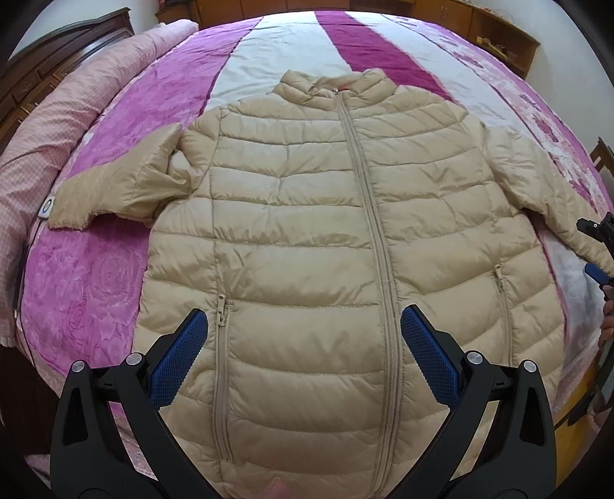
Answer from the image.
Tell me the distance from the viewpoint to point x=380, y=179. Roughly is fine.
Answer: About 0.22 metres.
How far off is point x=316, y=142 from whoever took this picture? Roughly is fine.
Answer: Maybe 0.25 metres.
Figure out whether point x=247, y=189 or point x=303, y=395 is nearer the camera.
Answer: Point x=303, y=395 is closer to the camera.
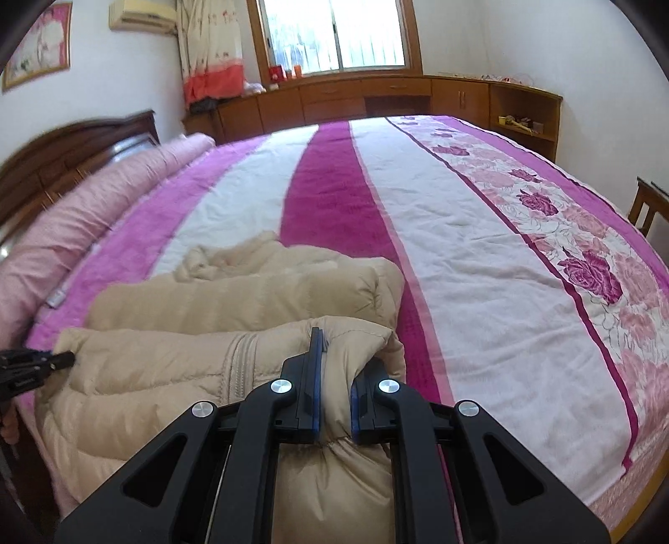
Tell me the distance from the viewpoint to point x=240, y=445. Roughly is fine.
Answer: About 0.05 metres.
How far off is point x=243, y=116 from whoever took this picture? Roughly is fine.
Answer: Maybe 1.89 metres.
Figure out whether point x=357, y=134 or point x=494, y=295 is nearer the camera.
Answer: Point x=494, y=295 is closer to the camera.
